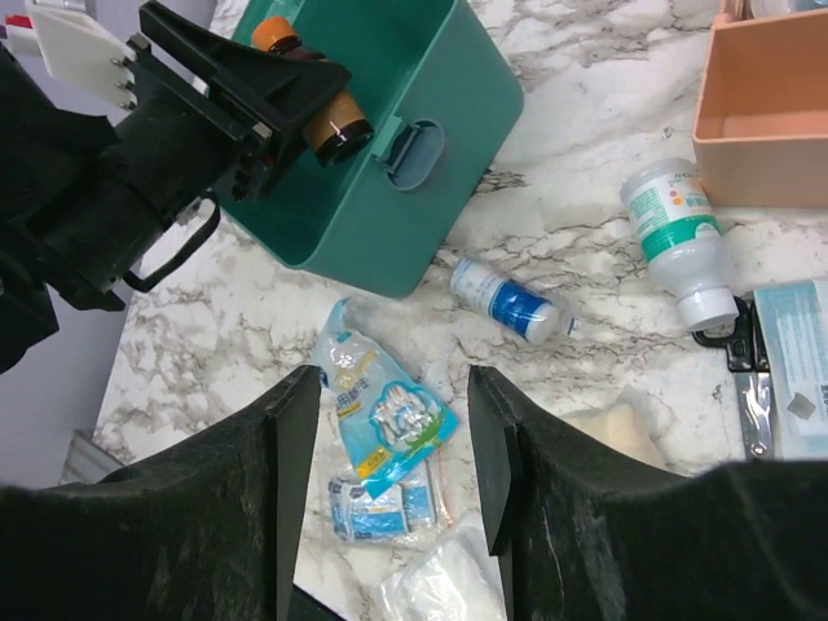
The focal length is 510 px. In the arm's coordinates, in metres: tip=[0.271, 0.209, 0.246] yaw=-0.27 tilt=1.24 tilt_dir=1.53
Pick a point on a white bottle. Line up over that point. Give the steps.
White bottle: pixel (665, 199)
Where the gripper would land: (590, 419)
Error right in the image ≈ 0.065 m
Error up in the image ≈ 0.121 m
Image right, in the arm's axes = (cos(yaw), sin(yaw)) = (cos(-0.27), sin(-0.27)) = (0.964, -0.267)
Image up, in the arm's axes = (-sin(yaw), cos(yaw)) = (0.267, 0.964)
Move = error right × image right + error up × image up = 0.065 × (0.964, -0.267) + 0.121 × (0.267, 0.964) = (0.095, 0.099) m
New position = tip + move = (0.271, 0.209) + (0.095, 0.099) = (0.366, 0.308) m
Length of the move = √(0.095² + 0.099²) = 0.137 m
Lined up before moving (within 0.02 m)? 0.137 ≥ 0.02, so no
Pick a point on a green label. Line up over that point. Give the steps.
Green label: pixel (686, 229)
Where the gripper would land: (590, 419)
Error right in the image ≈ 0.073 m
Error up in the image ≈ 0.100 m
Image right, in the arm's axes = (cos(yaw), sin(yaw)) = (cos(-0.27), sin(-0.27)) = (0.964, -0.267)
Image up, in the arm's axes = (-sin(yaw), cos(yaw)) = (0.267, 0.964)
Move = error right × image right + error up × image up = 0.073 × (0.964, -0.267) + 0.100 × (0.267, 0.964) = (0.097, 0.077) m
New position = tip + move = (0.271, 0.209) + (0.097, 0.077) = (0.368, 0.286) m
Length of the move = √(0.097² + 0.077²) = 0.124 m
Lined up before moving (within 0.02 m)? 0.124 ≥ 0.02, so no
